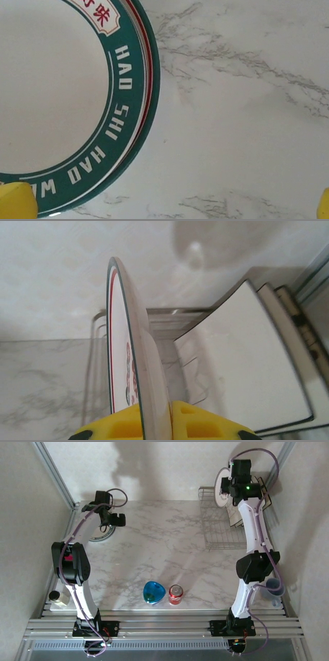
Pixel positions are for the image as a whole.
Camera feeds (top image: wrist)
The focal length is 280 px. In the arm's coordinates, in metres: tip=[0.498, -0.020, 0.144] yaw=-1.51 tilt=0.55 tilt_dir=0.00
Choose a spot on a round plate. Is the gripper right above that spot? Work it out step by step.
Round plate: pixel (31, 78)
Going straight down, the gripper lands at: (172, 156)
Error right in the picture ≈ -0.101 m
Error up in the picture ≈ 0.056 m
Picture right, in the arm's axes = (cos(yaw), sin(yaw)) = (cos(-1.51), sin(-1.51)) = (0.061, -0.998)
Picture up, in the arm's axes = (-sin(yaw), cos(yaw)) = (0.998, 0.061)
Move = error right × picture right + error up × picture up = -0.101 × (0.061, -0.998) + 0.056 × (0.998, 0.061) = (0.050, 0.104) m
New position = tip + move = (0.498, -0.020) + (0.050, 0.104) = (0.548, 0.084) m
Length of the move = √(0.050² + 0.104²) = 0.115 m
Lined up (within 0.02 m)? 0.115 ≥ 0.02, so no
